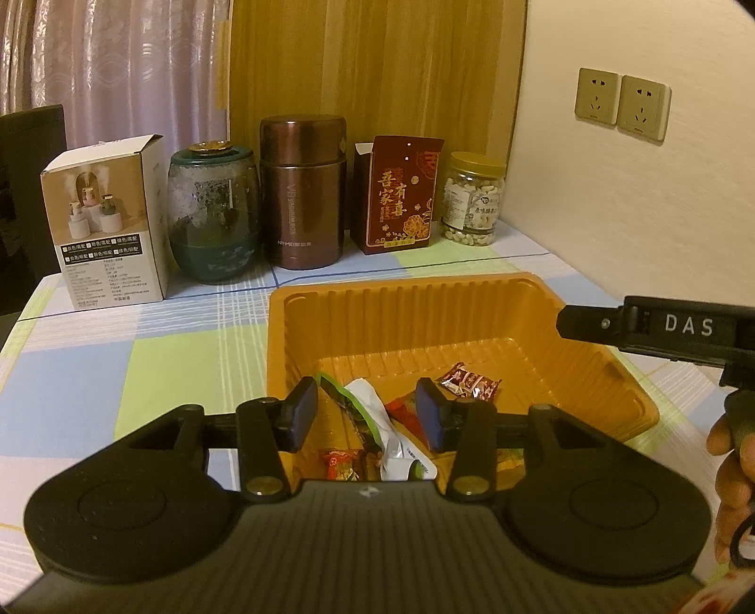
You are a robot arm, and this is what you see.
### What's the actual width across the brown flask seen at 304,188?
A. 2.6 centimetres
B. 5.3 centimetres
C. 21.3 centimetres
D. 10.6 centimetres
D

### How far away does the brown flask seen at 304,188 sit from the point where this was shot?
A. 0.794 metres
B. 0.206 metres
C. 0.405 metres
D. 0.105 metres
C

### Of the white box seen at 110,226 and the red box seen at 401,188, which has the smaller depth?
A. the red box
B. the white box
B

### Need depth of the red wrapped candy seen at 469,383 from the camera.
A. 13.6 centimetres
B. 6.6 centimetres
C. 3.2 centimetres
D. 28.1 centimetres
D

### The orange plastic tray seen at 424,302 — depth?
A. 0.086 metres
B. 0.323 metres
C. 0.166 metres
B

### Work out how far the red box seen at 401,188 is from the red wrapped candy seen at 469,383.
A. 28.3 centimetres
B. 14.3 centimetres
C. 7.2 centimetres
A

